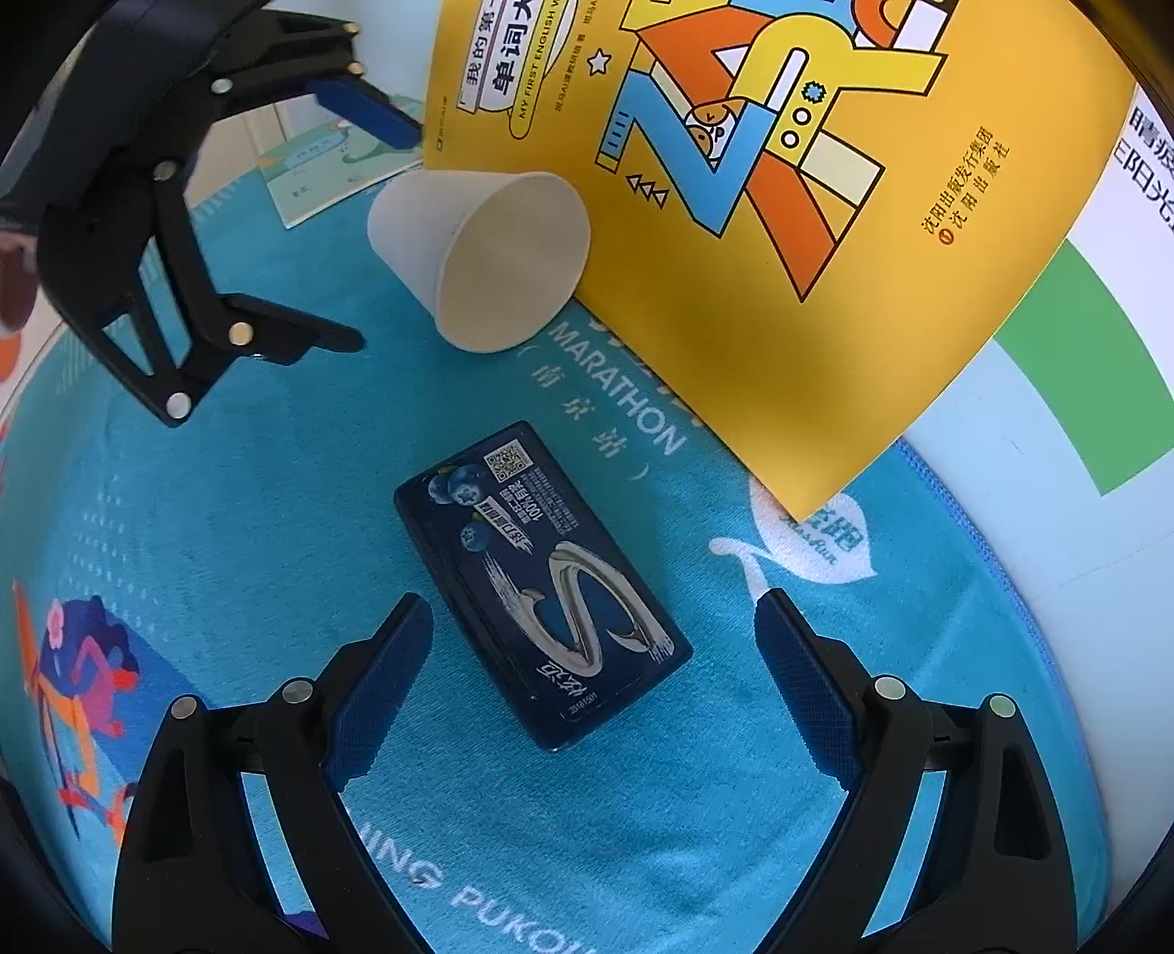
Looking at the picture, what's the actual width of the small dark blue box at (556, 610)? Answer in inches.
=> ~2in
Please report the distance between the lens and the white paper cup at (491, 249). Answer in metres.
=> ~0.14m
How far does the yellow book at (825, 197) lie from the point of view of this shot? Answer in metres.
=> ~0.09m
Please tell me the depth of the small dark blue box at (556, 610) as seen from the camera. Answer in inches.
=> ~5in
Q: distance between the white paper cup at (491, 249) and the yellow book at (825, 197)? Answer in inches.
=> ~4in
